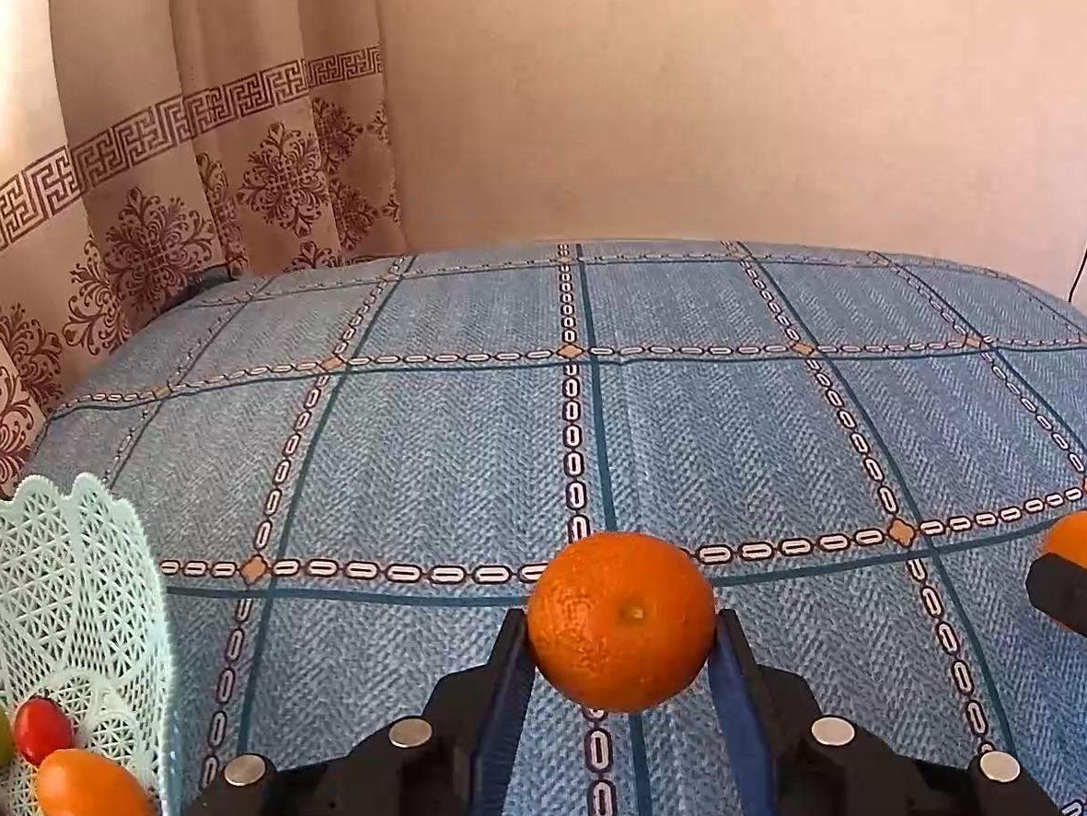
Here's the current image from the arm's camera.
The depth of the orange seen at (620, 614) is ten centimetres.
For the orange seen at (620, 614), the width is four centimetres.
